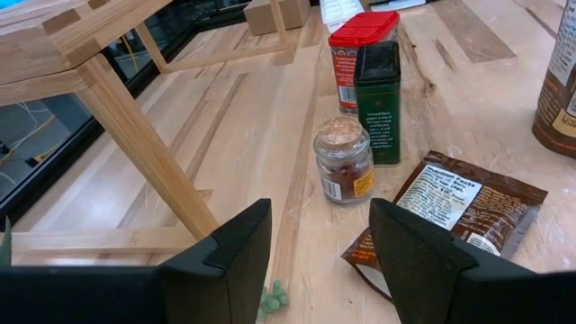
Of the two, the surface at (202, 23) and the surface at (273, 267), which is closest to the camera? The surface at (273, 267).
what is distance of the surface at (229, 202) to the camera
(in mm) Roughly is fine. 258 mm.
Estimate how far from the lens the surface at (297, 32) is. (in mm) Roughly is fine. 534 mm.
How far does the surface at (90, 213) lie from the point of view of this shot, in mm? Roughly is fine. 292 mm.
